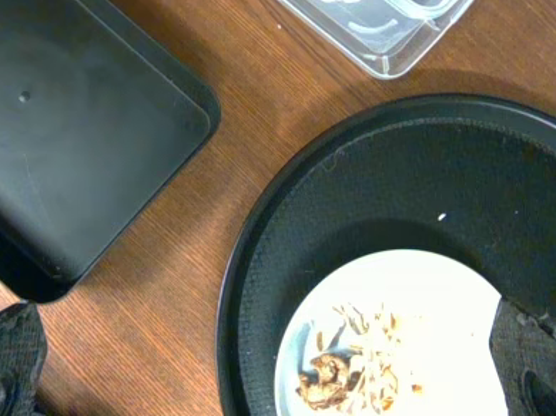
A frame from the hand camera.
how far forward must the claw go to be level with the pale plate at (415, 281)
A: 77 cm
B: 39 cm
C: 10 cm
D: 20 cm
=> D
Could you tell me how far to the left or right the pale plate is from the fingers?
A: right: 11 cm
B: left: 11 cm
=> A
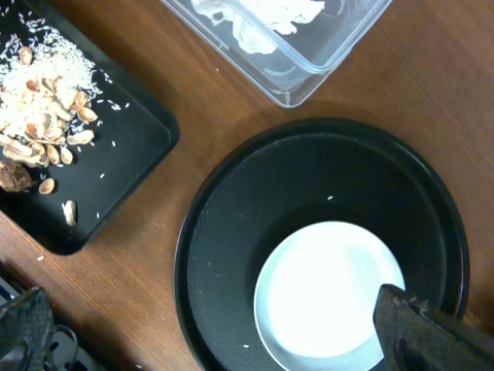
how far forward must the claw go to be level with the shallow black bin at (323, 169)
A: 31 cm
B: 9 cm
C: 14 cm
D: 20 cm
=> A
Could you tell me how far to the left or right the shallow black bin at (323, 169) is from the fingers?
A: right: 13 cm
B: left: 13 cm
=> A
